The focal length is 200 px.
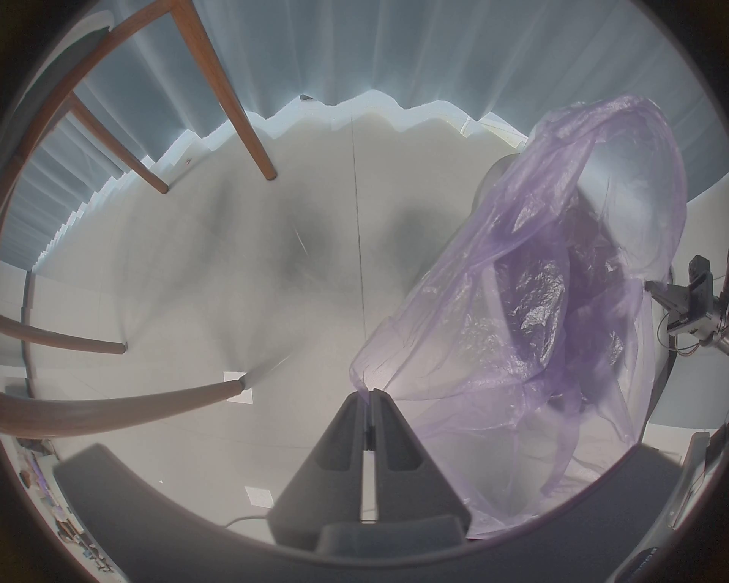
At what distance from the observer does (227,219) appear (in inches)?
13.40

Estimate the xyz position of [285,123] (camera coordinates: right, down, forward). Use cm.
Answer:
(-20.5, -44.1, 39.6)

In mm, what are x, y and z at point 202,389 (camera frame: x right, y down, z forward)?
(-216, 131, 201)

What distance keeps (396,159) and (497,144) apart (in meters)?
0.352

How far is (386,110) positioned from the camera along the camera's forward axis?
41.9cm

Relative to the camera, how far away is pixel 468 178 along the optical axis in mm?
391

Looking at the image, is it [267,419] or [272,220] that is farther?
[272,220]

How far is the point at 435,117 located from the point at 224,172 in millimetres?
582

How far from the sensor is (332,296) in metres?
0.326

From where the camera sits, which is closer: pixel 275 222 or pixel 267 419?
pixel 267 419

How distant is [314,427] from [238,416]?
0.140 metres

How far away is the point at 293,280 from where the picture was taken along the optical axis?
0.326 meters

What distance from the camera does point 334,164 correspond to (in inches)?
14.77

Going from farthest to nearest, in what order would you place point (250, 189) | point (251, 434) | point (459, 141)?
point (459, 141)
point (250, 189)
point (251, 434)

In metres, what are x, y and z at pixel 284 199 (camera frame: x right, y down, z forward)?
(-0.158, -0.184, 0.353)

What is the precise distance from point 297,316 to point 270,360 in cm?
8.9

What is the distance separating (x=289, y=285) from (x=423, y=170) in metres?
0.369

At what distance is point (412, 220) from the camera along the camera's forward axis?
1.191ft

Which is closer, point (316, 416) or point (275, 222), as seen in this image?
point (316, 416)

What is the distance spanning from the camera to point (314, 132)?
0.393 meters

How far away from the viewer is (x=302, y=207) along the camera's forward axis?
1.152 feet

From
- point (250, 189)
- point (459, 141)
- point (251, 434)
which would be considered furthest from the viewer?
point (459, 141)

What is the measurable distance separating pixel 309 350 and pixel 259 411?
146 mm
